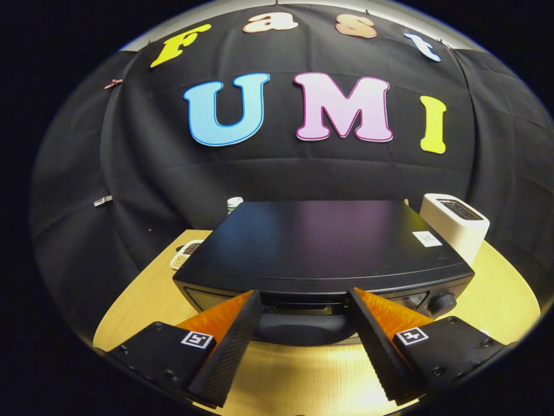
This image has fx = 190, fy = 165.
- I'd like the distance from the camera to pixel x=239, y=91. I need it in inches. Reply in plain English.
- Depth: 21.7 inches.
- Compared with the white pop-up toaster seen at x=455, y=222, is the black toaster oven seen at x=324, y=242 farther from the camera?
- No.
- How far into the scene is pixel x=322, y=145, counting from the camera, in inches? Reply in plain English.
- Its depth is about 24.3 inches.
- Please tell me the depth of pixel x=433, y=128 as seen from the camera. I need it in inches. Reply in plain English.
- Roughly 20.4 inches from the viewpoint.
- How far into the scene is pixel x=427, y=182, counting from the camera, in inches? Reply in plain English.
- 24.2 inches.
